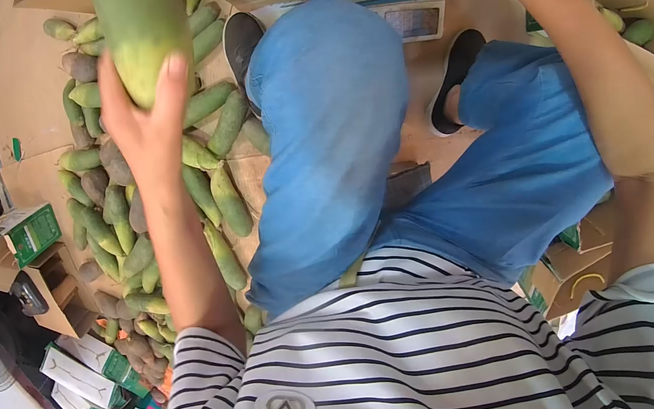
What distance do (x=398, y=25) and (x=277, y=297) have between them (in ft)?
1.70

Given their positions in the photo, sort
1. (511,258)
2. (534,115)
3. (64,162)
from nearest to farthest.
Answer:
(534,115)
(511,258)
(64,162)

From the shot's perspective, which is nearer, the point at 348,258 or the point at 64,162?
the point at 348,258

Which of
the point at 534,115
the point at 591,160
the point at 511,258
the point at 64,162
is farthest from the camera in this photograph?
the point at 64,162

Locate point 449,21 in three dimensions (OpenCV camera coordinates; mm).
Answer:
(273, -385, 541)

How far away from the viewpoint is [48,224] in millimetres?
795

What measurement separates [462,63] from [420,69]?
0.11m

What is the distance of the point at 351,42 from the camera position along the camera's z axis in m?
0.18

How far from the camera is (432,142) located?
66.4 centimetres

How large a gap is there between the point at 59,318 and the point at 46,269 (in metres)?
0.21

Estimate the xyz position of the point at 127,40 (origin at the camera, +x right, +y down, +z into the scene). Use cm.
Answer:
(-12.4, -10.1, 14.3)

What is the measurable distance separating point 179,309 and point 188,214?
115 mm

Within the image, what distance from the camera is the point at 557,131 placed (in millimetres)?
232

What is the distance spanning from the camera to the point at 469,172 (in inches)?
13.96

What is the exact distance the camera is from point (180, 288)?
274 mm

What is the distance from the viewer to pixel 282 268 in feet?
1.09

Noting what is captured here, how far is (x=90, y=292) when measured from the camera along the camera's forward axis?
3.078 feet

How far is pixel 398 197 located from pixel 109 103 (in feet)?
1.47

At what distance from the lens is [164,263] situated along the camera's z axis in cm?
25.9

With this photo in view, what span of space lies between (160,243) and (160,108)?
0.13 m

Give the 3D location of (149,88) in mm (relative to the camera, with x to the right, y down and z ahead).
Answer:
(-120, -77, 172)

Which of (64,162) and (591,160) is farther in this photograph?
(64,162)
